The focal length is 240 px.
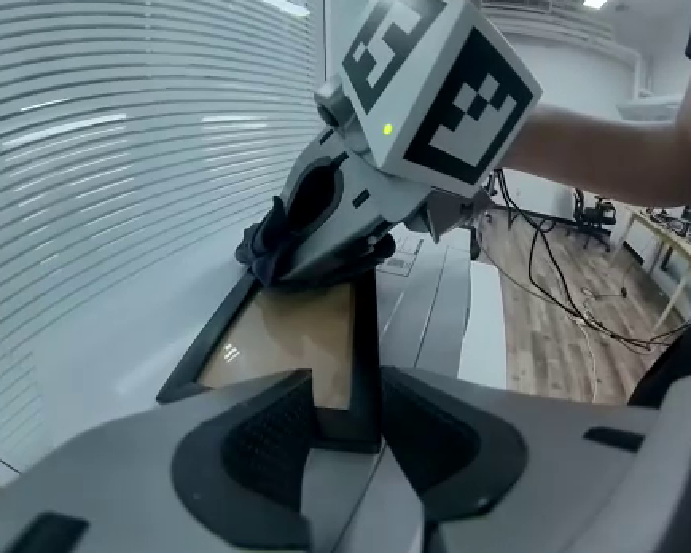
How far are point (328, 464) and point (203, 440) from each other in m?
0.072

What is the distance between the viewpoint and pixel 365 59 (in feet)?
0.271

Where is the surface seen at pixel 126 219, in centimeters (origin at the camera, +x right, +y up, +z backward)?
(-34.0, 7.9, -28.6)

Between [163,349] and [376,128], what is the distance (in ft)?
0.660

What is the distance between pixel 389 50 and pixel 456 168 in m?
0.056

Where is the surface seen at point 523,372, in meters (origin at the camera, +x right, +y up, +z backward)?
(0.874, -0.495, -1.021)

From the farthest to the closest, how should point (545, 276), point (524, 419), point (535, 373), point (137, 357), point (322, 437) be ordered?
point (545, 276) → point (535, 373) → point (137, 357) → point (322, 437) → point (524, 419)

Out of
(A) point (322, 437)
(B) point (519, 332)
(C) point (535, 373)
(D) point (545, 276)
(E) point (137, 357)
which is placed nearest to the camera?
(A) point (322, 437)

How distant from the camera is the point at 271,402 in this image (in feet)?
0.258

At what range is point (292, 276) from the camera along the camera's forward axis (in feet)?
0.561

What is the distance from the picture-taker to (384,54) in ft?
0.239

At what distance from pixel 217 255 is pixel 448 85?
11.46 inches

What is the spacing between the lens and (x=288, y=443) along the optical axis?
0.290ft

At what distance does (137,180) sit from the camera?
11.08 inches

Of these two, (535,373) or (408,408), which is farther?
(535,373)

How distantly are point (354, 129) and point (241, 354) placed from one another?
15.0cm

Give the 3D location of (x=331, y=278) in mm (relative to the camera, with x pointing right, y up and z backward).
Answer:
(-11, -1, -190)

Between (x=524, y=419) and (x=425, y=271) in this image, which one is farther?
(x=425, y=271)

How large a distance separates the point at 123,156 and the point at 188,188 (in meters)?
0.126

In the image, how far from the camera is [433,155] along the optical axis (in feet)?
0.270

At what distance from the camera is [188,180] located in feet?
1.178

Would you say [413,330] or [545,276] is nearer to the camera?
[413,330]

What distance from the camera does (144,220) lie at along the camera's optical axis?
0.312 meters
